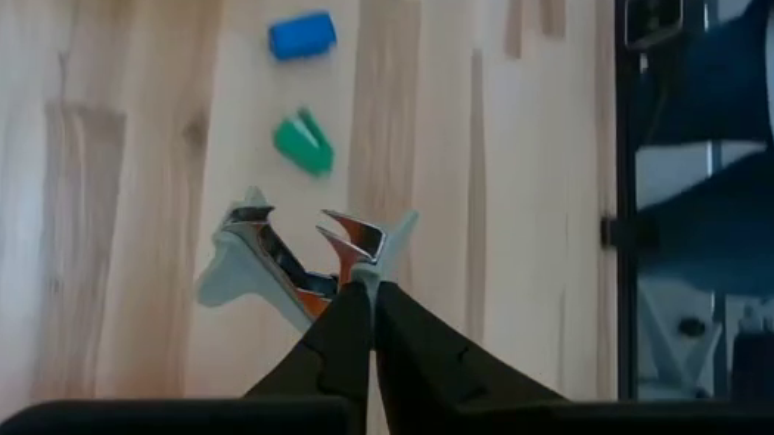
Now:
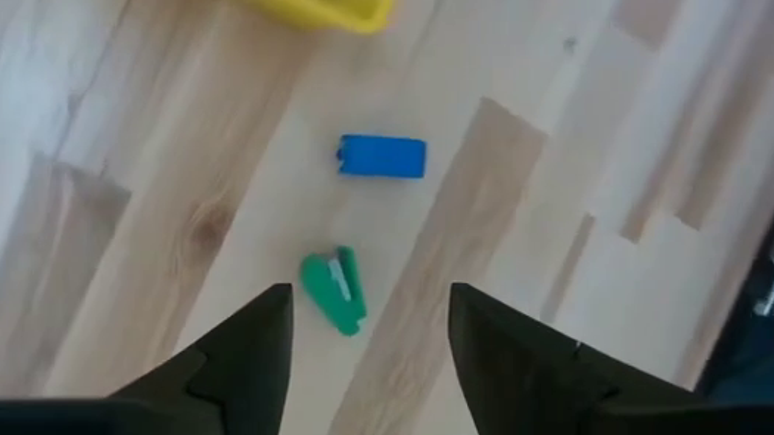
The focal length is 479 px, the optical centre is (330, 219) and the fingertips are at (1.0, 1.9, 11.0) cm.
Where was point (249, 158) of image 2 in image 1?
[206, 68]
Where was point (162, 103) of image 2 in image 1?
[128, 44]
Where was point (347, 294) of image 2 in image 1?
[315, 143]
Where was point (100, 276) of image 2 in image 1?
[125, 182]
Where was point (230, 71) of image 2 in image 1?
[170, 8]
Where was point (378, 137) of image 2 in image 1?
[293, 21]
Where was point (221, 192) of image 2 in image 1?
[194, 98]
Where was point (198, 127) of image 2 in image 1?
[160, 55]
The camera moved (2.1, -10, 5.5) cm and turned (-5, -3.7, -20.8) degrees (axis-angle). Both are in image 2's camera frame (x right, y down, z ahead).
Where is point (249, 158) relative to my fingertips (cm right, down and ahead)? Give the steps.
In image 1: (206, 68)
Lens distortion: small
Without the rotation = (206, 68) rotated by (5, 3.7, 20.8) degrees = (305, -7)
Parallax in y = -7 - 158 = -165 px
Pixels from centre = -7 - 219 = -226 px
Depth = (focal length × move down - pixels from centre × move ahead) / parallax = (479 × (-10) - (-226) × 5.5) / (-165) = (-4790 - (-1243)) / (-165) = -3547 / (-165) = 21.5 cm
Right of the camera = (x - centre x) × depth / focal length = (249 - 330) × 21.5 / 479 = -3.6 cm
Down from the camera = (y - centre y) × depth / focal length = (158 - 219) × 21.5 / 479 = -2.7 cm
Offset = (right, down, depth) - fingertips = (-3.6, -2.7, 21.5) - (1.0, 1.9, 11.0) = (-4.6, -4.6, 10.5) cm
Would closing now pinch that exact spot? no
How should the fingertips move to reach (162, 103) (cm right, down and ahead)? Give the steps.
In image 1: (128, 44)
Lens distortion: small
Without the rotation = (128, 44) rotated by (5, 3.7, 20.8) degrees = (239, -57)
Parallax in y = -57 - 103 = -160 px
Pixels from centre = -57 - 219 = -276 px
Depth = (focal length × move down - pixels from centre × move ahead) / parallax = (479 × (-10) - (-276) × 5.5) / (-160) = (-4790 - (-1518)) / (-160) = -3272 / (-160) = 20.4 cm
Right of the camera = (x - centre x) × depth / focal length = (162 - 330) × 20.4 / 479 = -7.2 cm
Down from the camera = (y - centre y) × depth / focal length = (103 - 219) × 20.4 / 479 = -4.9 cm
Offset = (right, down, depth) - fingertips = (-7.2, -4.9, 20.4) - (1.0, 1.9, 11.0) = (-8.2, -6.8, 9.4) cm
Would closing now pinch that exact spot? no
